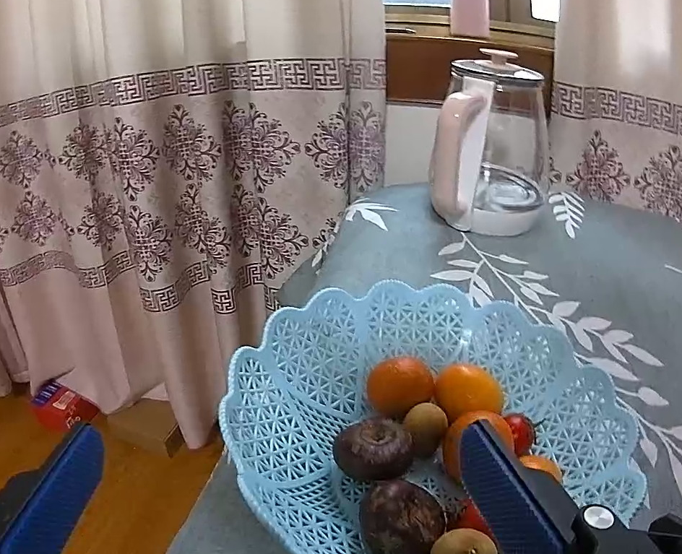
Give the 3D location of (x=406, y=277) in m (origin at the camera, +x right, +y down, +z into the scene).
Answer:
(0.057, 0.000, 0.388)

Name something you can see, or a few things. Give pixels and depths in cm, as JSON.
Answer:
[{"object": "basket", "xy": [282, 376], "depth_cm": 23.4}]

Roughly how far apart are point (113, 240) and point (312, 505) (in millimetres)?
880

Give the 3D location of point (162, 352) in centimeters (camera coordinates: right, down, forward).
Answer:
(-36.9, 15.8, 86.5)

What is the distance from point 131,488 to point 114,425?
0.659 feet

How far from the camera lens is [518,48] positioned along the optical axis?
0.60 metres

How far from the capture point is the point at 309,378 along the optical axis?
0.25m

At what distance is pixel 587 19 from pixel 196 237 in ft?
2.46

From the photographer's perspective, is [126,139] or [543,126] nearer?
[543,126]

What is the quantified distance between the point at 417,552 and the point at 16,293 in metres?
1.14

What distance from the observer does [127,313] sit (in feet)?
3.16

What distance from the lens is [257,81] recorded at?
2.084ft

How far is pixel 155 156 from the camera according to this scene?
69.5cm

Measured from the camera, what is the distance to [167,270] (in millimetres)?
786

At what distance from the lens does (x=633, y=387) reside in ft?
0.92

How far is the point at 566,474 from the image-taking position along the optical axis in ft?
0.67

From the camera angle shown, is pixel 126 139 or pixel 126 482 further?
pixel 126 482

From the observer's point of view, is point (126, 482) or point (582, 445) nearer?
point (582, 445)
